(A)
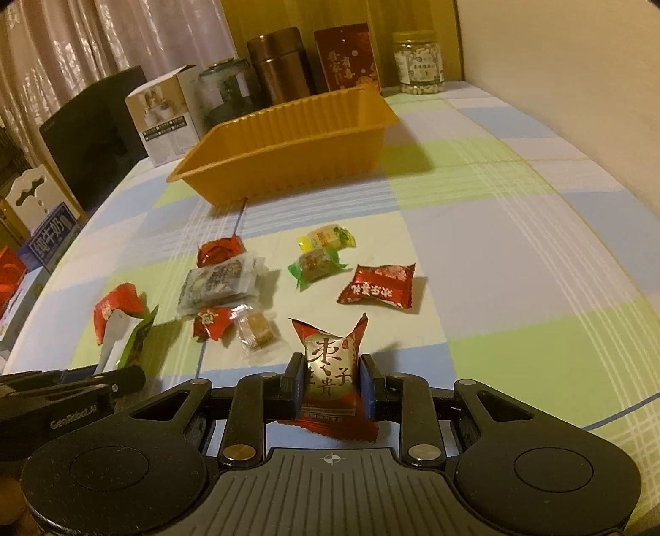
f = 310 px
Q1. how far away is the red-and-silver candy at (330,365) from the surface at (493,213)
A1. 21.6 cm

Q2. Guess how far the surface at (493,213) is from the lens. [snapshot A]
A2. 25.6 cm

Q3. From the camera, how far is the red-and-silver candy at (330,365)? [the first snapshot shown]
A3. 12.7 cm

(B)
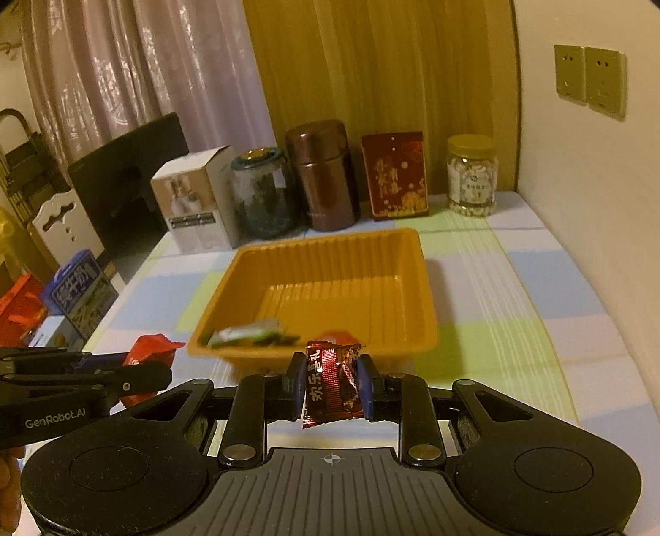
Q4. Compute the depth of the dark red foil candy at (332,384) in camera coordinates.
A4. 12.4 cm

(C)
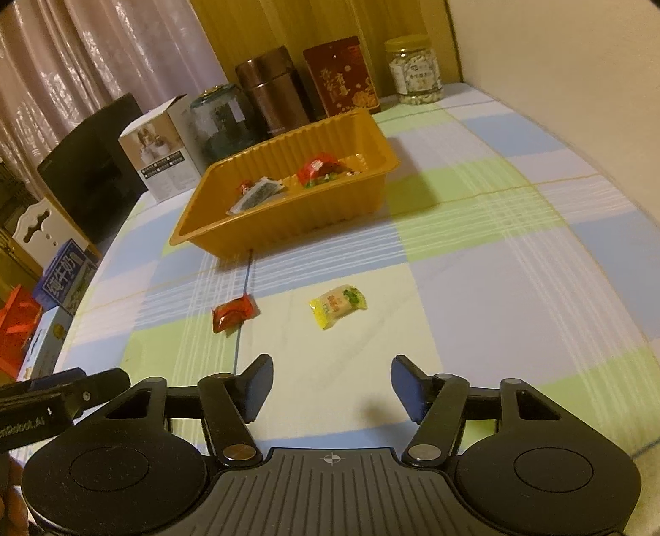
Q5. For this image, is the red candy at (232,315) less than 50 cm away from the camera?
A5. Yes

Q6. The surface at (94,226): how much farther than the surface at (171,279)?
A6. 44.8 cm

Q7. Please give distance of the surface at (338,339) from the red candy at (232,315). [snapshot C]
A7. 11.2 cm

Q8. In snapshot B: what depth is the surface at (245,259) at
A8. 47.0 cm

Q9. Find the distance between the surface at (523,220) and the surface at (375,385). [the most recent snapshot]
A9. 21.9 cm

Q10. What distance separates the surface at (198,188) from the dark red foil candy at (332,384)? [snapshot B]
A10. 50.7 cm

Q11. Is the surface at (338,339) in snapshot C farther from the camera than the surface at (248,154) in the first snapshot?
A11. No

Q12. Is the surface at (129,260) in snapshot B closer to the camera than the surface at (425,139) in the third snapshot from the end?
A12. No

